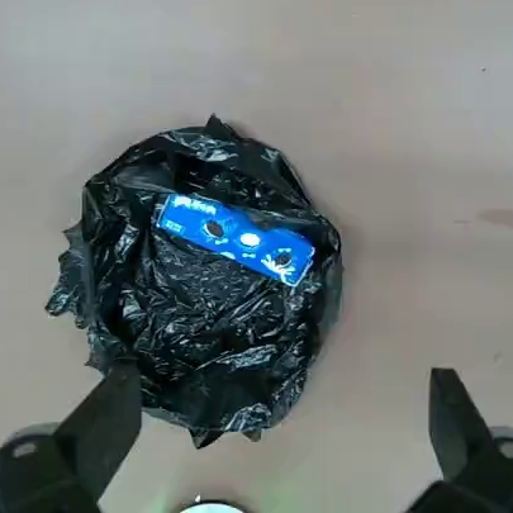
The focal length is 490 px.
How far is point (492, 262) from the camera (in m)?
0.665
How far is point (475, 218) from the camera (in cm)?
64.8
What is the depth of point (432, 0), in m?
0.579
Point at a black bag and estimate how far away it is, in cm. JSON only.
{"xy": [204, 285], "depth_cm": 62.6}
